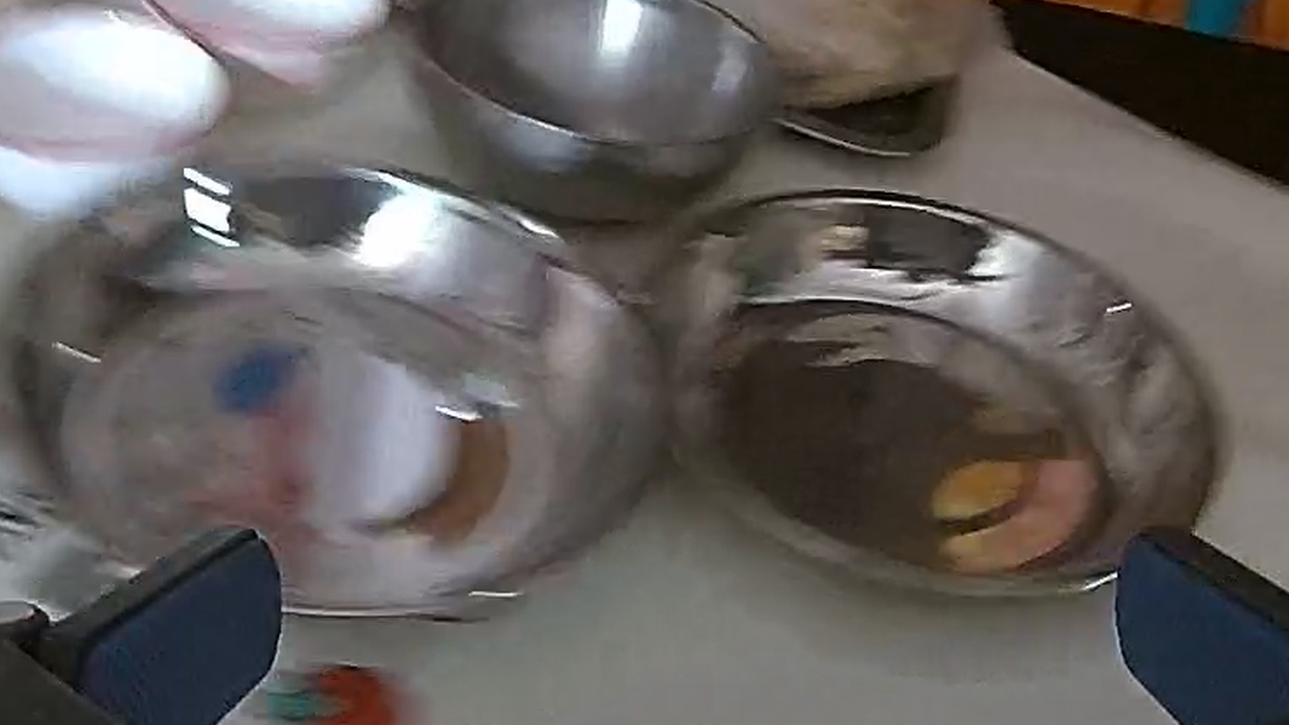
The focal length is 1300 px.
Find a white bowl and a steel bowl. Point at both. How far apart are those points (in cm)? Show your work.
White bowl: at (61, 106), depth ~ 38.0 cm
Steel bowl: at (592, 91), depth ~ 45.0 cm
Gap in the image plane ~ 16.7 cm
Depth gap = 45.0 - 38.0 = 7.0 cm
Total distance = sqrt(gap in the image plane**2 + depth gap**2) = sqrt(16.7**2 + 7.0**2) = 18.1 cm
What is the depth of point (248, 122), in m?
0.427
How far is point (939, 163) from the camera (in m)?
0.517
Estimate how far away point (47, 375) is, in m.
0.271
